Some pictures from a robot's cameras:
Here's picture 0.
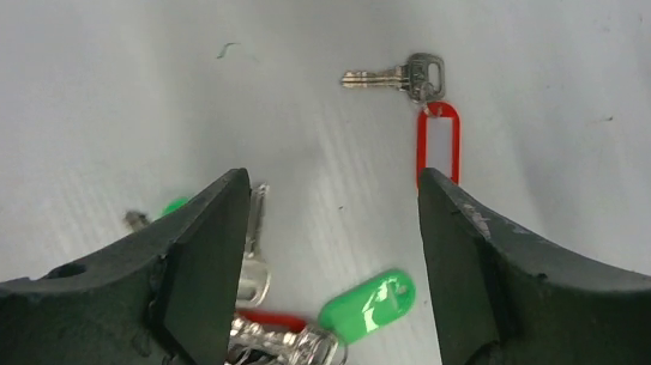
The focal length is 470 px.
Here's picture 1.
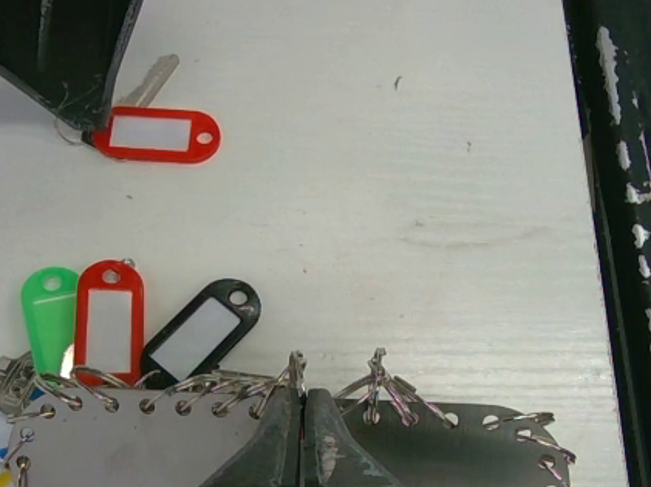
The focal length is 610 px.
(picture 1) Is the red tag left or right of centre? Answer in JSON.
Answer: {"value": "left"}
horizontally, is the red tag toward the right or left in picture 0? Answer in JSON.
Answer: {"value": "right"}
